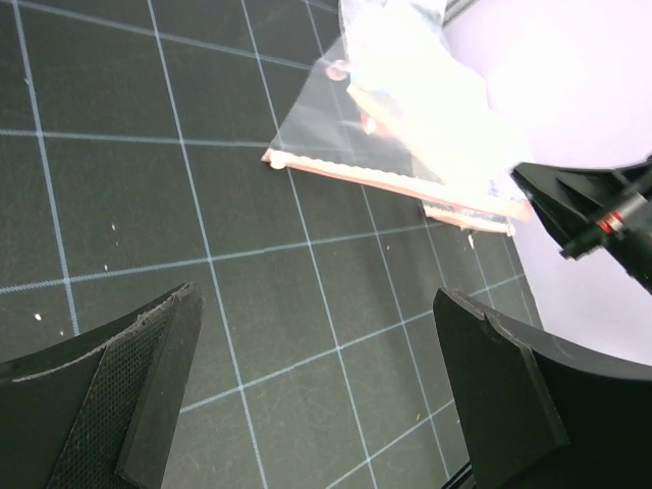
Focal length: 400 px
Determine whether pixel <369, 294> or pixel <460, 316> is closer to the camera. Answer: pixel <460, 316>
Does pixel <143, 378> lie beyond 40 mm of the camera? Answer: Yes.
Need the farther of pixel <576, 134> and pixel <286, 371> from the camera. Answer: pixel <576, 134>
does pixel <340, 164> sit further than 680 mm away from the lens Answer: No.
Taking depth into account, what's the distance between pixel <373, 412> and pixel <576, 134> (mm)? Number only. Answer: 574
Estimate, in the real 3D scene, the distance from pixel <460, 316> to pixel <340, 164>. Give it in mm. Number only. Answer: 356
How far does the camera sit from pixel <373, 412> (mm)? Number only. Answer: 399
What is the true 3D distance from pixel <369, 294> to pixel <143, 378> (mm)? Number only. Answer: 353
